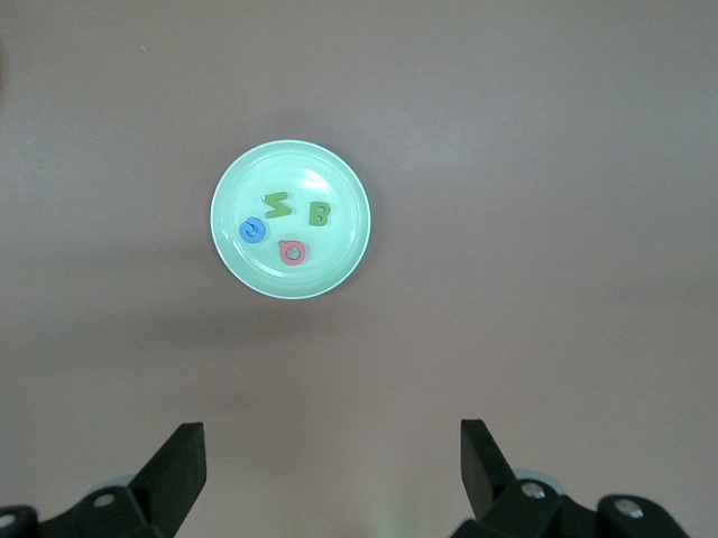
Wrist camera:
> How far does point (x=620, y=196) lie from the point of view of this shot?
It's 57.8cm away.
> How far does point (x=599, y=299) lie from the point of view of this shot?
It's 60.5cm away.
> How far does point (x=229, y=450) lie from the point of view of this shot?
It's 62.2cm away.
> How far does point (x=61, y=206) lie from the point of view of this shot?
It's 54.6cm away.
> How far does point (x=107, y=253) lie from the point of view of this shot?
It's 56.0cm away.
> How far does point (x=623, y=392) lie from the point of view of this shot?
It's 63.5cm away.
